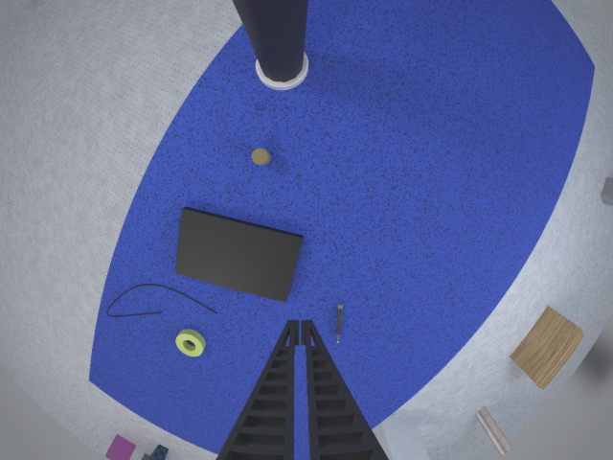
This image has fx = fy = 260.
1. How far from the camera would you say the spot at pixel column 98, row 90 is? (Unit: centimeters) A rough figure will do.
95
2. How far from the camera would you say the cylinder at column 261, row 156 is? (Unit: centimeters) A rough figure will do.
39
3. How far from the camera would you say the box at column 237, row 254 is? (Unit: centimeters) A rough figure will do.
45
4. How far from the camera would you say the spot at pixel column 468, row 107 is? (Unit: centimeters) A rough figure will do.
41
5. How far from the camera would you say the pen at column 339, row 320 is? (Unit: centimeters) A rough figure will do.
50
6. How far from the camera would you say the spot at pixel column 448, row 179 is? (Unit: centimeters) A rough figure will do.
45
